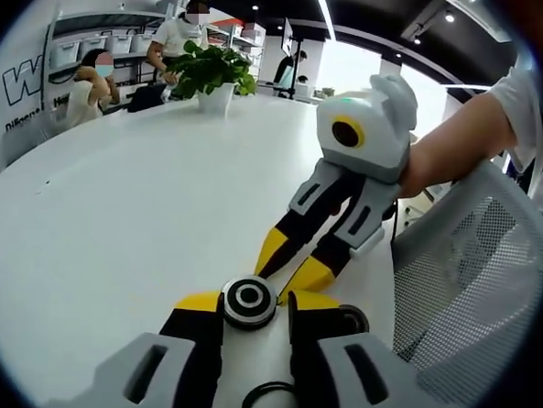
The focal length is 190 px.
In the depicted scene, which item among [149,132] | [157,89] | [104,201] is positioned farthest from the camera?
[157,89]

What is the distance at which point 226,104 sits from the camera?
0.703 meters

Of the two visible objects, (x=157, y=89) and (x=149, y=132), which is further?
(x=157, y=89)

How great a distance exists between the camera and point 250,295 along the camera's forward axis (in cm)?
12.8

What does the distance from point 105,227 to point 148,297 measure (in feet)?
0.372

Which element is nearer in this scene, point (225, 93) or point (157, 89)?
point (225, 93)

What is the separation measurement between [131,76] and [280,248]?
3.026 m

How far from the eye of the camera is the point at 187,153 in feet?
1.139

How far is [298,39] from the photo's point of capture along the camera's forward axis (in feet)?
4.657

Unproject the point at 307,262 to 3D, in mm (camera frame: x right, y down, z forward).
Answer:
(26, 43, 136)

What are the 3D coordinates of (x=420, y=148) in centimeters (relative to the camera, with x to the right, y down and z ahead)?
(16.8, -6.1, 16.4)

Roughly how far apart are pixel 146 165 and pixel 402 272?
0.429 meters

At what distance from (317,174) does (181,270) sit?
154 mm

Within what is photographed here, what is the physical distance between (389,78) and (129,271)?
272 mm

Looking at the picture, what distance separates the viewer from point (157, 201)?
222 millimetres

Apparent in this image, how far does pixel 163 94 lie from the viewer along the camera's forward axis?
2.700ft

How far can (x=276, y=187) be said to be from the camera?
0.961ft

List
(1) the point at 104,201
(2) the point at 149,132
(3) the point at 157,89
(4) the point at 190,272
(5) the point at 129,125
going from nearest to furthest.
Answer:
(4) the point at 190,272, (1) the point at 104,201, (2) the point at 149,132, (5) the point at 129,125, (3) the point at 157,89

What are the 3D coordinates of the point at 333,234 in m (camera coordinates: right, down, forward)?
(0.047, 0.023, 0.139)

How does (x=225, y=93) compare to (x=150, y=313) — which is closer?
(x=150, y=313)

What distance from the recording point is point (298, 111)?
102.0 centimetres

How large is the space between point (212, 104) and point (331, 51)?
16.016ft

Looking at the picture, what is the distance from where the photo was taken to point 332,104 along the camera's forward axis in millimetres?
122
